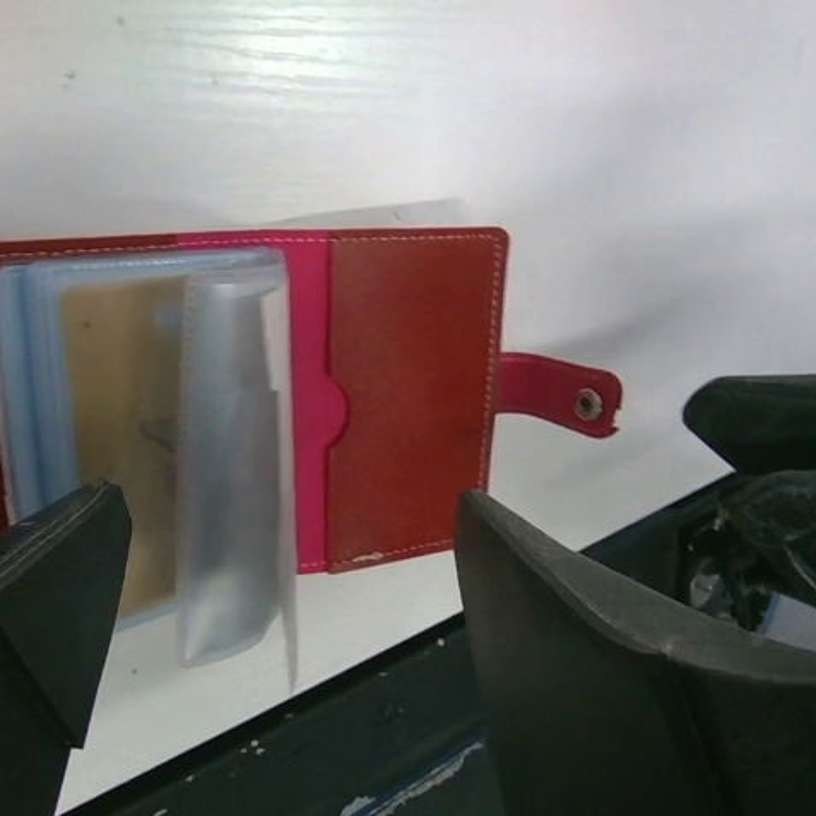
Q: Looking at this frame, should the TCP go left to align with the gold card at pixel column 117, row 315?
A: yes
Q: Ignoring left-right and up-down, how far ahead of the fingers along the approach axis is the gold card at pixel column 117, row 315 (mm)? Just the number.
A: 42
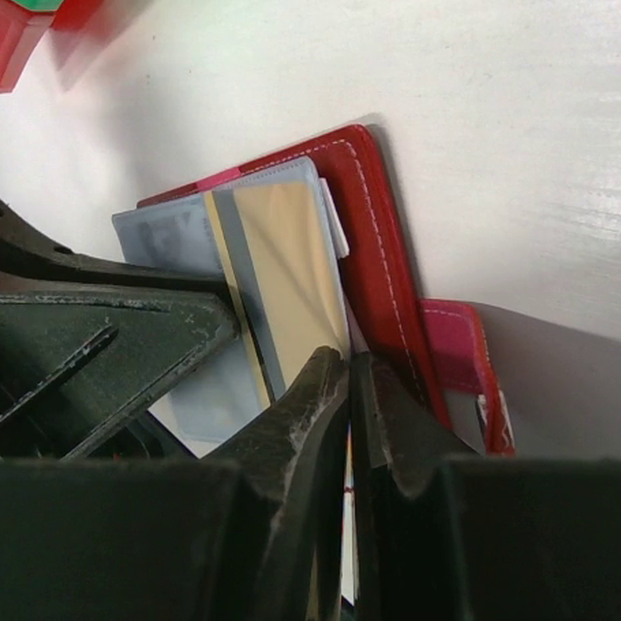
Q: Looking at this frame, should the TCP go left to align with the card holder at pixel column 423, row 333?
A: no
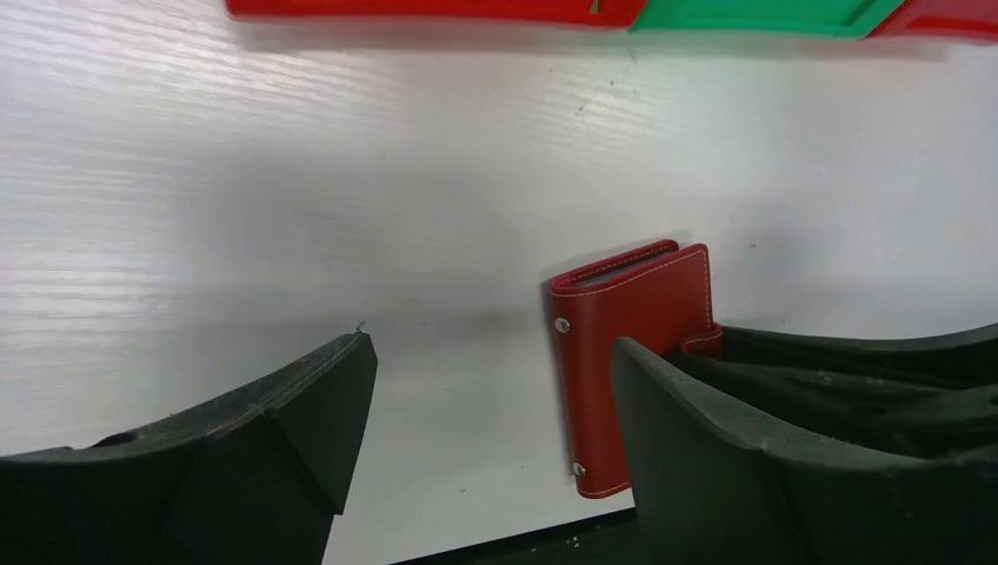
Q: Looking at this frame, should the TCP go left to align with the card holder at pixel column 636, row 297?
A: no
